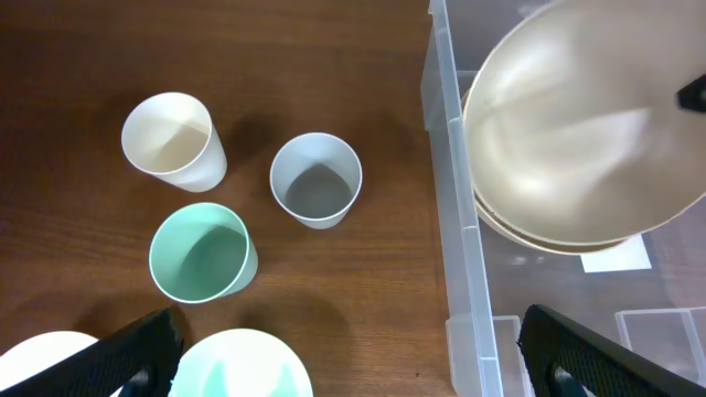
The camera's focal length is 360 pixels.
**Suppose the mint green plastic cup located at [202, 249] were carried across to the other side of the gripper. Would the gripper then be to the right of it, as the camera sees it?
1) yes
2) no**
2

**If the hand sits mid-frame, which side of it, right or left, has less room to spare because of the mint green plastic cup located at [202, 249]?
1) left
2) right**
1

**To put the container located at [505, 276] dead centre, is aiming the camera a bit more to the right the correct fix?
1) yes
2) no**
1

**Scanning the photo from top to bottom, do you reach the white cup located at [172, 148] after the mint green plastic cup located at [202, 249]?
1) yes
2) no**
2

